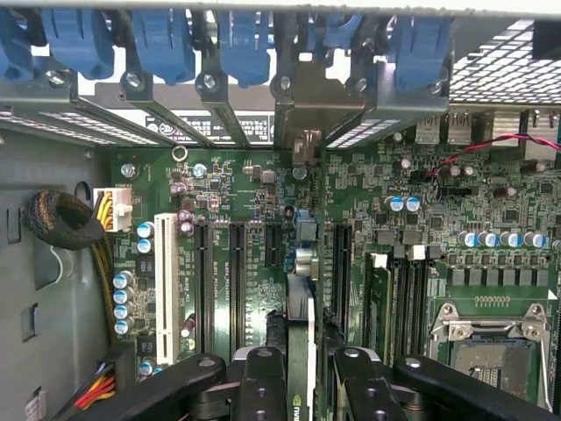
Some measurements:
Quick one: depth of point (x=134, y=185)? 20.1 centimeters
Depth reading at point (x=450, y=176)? 19.9 centimeters
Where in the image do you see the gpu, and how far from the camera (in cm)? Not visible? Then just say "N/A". (x=301, y=321), 13.5 centimeters
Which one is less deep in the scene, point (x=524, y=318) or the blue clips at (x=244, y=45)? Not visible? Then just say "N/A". the blue clips at (x=244, y=45)
